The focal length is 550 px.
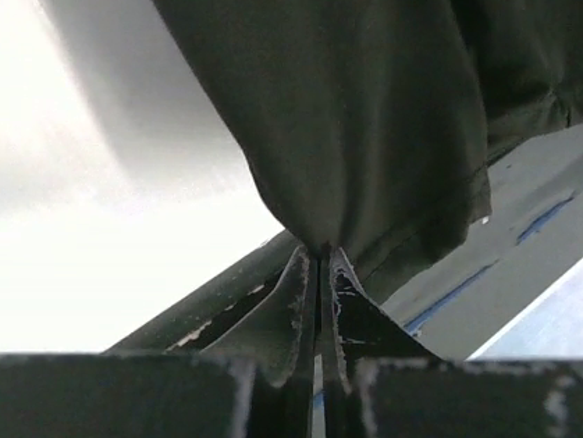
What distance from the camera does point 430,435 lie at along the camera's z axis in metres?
0.031

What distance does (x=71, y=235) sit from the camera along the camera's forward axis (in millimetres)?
172

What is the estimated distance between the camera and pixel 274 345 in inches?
3.26

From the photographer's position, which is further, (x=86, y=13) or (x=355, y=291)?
(x=86, y=13)

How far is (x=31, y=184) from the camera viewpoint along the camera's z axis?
0.157m

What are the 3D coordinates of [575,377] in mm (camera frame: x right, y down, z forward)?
(17, 10, 33)

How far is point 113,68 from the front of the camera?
152mm

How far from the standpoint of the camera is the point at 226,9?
15.4cm

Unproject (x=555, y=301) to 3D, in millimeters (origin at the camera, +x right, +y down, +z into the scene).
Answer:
(178, 55, 356)

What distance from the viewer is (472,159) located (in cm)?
22.2

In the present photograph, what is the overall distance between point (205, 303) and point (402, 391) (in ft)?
0.618

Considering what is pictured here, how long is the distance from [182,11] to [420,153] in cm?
11.0

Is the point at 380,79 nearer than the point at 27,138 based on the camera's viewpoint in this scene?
No

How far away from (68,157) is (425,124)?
12.9 centimetres

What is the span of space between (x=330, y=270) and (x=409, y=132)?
10.5cm

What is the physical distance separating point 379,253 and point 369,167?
0.139ft

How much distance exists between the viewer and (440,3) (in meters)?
0.193

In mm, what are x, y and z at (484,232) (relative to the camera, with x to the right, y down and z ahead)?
(102, 7, 280)

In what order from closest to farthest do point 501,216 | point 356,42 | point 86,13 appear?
point 86,13
point 356,42
point 501,216

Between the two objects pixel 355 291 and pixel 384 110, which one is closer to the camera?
pixel 355 291

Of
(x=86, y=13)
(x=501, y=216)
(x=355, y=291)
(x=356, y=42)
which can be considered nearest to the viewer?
(x=355, y=291)

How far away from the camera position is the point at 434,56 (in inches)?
7.86

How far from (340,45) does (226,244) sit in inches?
3.32
